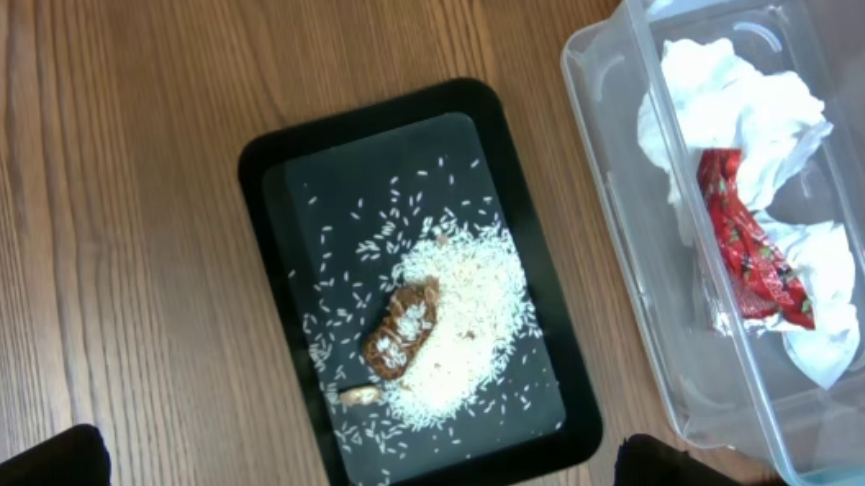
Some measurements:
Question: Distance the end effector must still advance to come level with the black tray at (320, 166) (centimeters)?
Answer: 31.9

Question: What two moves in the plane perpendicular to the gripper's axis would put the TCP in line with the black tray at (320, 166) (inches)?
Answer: 1.3 left, 1.3 down

